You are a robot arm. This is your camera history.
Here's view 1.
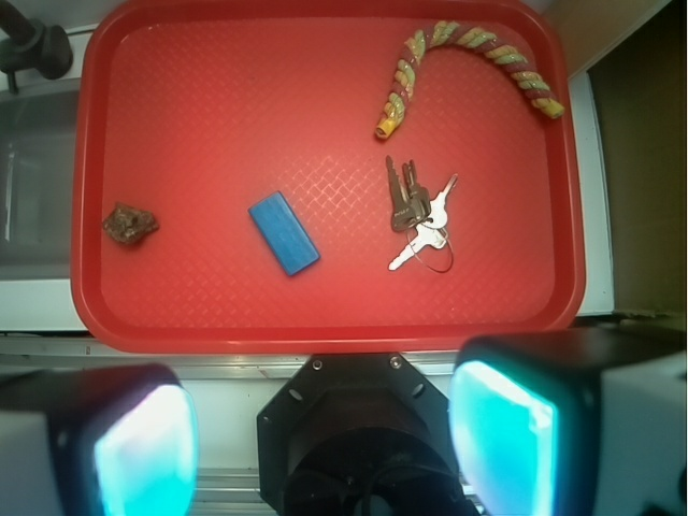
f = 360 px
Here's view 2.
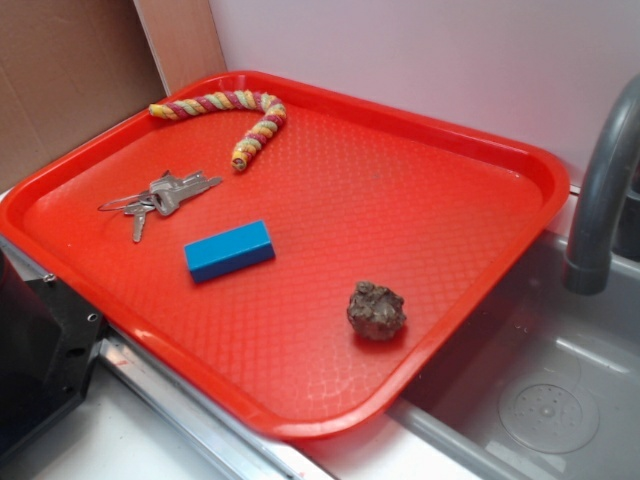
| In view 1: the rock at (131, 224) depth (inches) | 10.3 |
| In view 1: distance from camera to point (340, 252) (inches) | 11.3 |
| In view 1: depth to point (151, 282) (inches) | 11.1 |
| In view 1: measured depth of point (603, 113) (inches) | 11.6 |
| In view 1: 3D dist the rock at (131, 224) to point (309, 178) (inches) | 5.5 |
